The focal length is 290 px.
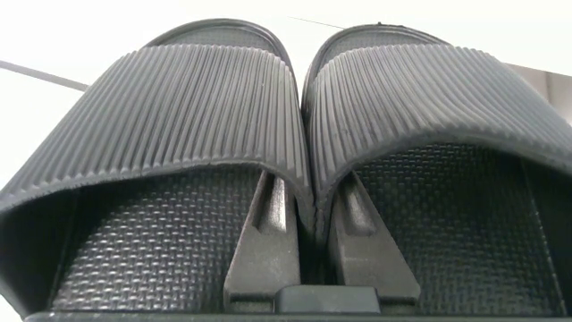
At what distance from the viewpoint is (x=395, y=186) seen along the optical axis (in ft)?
0.353

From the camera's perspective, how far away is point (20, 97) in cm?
132.7

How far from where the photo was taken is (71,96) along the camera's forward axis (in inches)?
51.67

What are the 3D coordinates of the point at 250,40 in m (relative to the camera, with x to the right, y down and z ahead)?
(-0.016, -0.056, 0.138)

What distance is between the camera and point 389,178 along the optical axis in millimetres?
109

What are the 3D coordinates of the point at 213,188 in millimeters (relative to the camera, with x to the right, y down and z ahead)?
(-24, 10, 101)

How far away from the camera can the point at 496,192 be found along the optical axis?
0.101 metres

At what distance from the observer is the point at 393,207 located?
4.06 inches

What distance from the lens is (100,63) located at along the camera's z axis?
1.068 m

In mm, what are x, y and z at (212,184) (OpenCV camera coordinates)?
(-25, 9, 101)

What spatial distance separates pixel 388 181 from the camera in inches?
4.27

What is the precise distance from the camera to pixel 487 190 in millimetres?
102
